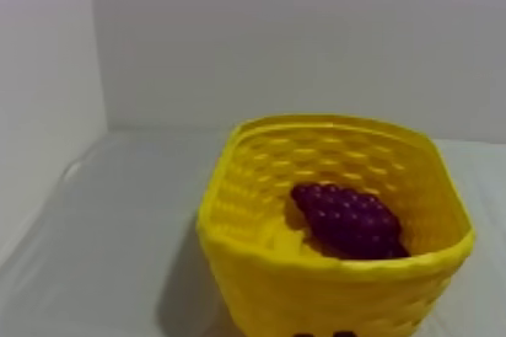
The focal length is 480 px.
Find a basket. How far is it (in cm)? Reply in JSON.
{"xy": [294, 290], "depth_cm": 27.9}
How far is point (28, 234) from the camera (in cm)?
48.3
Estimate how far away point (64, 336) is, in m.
0.362
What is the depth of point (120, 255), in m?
0.452
